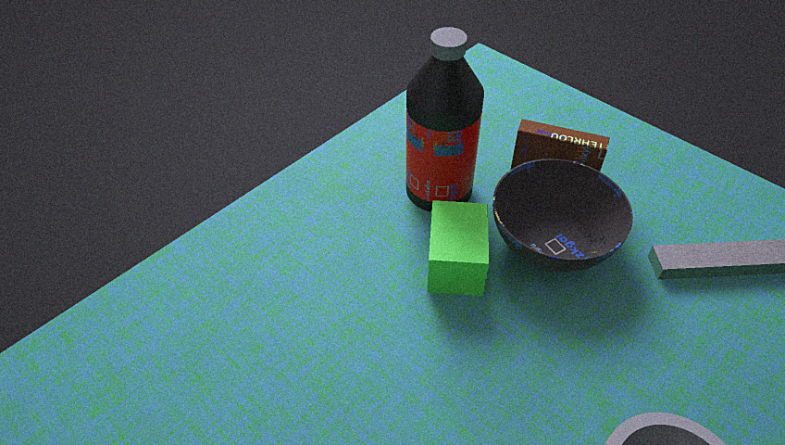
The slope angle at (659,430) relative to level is 90°.
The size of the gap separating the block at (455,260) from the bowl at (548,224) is 0.5 centimeters.
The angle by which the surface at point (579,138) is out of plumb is 89°.
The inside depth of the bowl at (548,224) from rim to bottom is 4.8 centimeters.
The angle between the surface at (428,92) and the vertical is 32°.
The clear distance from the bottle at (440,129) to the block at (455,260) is 2.8 centimeters.
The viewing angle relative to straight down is 41°.
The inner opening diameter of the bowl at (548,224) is 12.0 centimeters.
